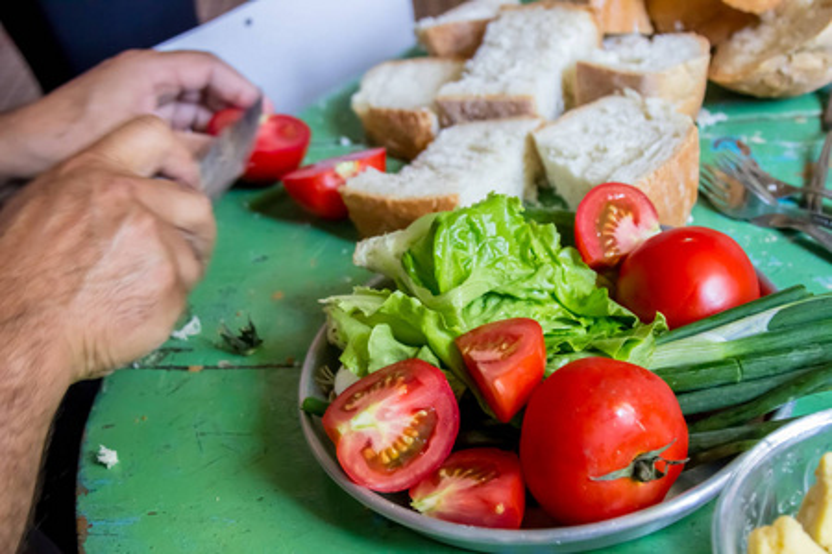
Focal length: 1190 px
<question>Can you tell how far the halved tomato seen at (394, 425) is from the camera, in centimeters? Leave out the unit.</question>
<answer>49.9</answer>
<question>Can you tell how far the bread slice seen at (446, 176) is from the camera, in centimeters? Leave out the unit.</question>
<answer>73.4</answer>
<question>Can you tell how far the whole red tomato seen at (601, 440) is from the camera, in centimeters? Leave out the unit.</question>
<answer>47.3</answer>
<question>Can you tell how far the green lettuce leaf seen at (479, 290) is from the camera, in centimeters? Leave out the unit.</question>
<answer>55.2</answer>
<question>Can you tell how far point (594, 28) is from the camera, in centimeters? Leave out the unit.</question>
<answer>84.6</answer>
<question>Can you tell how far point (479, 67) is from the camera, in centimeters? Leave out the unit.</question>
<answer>84.1</answer>
